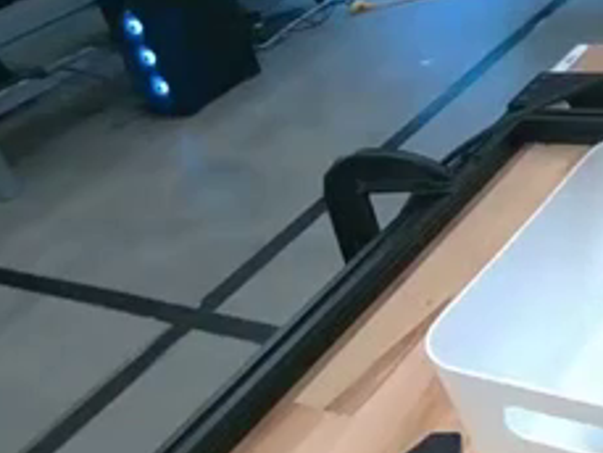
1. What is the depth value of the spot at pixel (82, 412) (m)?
2.08m.
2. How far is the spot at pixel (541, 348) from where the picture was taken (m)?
0.39m.
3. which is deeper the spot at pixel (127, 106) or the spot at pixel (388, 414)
The spot at pixel (127, 106).
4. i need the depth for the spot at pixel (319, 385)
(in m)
0.47m.
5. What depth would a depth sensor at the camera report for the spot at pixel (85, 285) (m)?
2.64m.
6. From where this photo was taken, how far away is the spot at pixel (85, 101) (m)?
4.15m.
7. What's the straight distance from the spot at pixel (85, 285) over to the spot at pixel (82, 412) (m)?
0.63m.
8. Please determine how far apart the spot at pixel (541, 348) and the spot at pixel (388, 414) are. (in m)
0.09m.
